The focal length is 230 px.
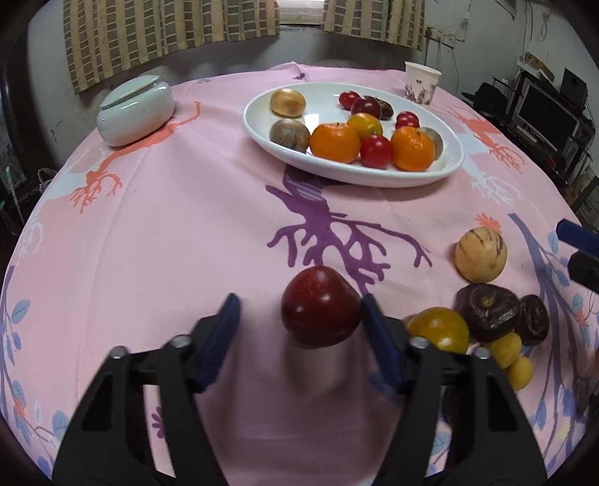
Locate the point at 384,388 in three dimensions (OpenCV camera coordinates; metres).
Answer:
(0.046, 0.082, 0.099)

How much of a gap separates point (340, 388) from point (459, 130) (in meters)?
0.404

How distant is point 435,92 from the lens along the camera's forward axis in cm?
42.4

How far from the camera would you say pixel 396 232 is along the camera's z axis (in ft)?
0.516

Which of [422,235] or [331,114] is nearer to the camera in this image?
[422,235]

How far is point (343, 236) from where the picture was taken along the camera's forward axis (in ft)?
0.471

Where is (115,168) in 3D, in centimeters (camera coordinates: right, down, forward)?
(-23.5, -8.8, 21.3)

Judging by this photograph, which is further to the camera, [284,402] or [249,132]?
[249,132]

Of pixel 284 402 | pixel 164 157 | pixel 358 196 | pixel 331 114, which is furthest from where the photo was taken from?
pixel 331 114

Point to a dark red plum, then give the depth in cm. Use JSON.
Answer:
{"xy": [320, 307], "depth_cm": 9.6}

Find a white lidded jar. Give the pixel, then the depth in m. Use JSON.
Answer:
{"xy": [135, 110], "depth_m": 0.224}

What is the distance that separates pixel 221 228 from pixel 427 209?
0.555 feet

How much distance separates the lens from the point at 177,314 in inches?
4.75

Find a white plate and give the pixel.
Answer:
[446,168]

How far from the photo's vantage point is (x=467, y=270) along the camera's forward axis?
126 millimetres

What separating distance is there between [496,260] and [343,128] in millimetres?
159

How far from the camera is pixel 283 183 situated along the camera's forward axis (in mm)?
192

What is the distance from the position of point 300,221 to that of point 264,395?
108 mm

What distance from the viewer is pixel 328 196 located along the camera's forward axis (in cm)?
18.2

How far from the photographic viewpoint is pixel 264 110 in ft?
0.820
